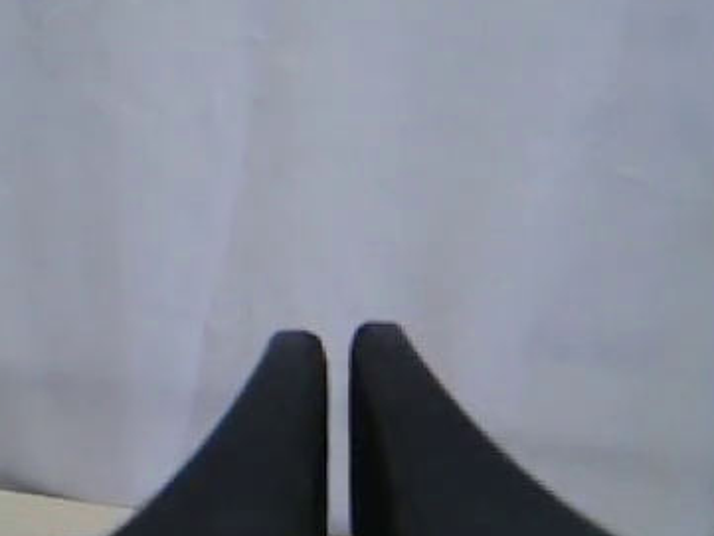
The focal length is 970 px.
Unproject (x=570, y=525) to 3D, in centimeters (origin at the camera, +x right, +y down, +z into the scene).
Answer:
(1.6, 1.9, 7.5)

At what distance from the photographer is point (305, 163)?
80.5cm

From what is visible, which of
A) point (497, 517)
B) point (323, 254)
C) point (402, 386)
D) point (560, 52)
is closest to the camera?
point (497, 517)

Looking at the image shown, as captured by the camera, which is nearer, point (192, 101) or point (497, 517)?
point (497, 517)

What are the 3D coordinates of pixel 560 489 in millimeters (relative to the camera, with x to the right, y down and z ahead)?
(176, 191, 892)

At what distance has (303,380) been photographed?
0.10 meters

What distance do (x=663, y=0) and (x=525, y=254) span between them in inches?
8.93

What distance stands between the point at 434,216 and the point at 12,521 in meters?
0.45

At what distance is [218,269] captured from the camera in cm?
84.1

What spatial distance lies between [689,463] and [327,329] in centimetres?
32.8

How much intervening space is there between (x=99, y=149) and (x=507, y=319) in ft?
1.23

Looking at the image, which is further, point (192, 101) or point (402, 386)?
point (192, 101)

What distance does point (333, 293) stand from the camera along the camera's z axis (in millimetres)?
842

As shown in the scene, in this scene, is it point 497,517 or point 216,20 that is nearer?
point 497,517

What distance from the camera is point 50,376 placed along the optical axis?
2.898 feet

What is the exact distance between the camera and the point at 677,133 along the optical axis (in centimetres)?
78.2

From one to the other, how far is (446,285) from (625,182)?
168 mm

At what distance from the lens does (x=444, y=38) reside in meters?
0.76

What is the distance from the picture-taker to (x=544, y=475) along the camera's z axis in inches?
34.98

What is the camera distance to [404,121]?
2.587ft

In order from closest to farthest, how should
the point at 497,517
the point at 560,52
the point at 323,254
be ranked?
the point at 497,517 < the point at 560,52 < the point at 323,254

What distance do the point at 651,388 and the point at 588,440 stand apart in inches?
2.76

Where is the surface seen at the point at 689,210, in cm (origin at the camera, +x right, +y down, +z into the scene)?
(26.6, -4.7, 80.3)
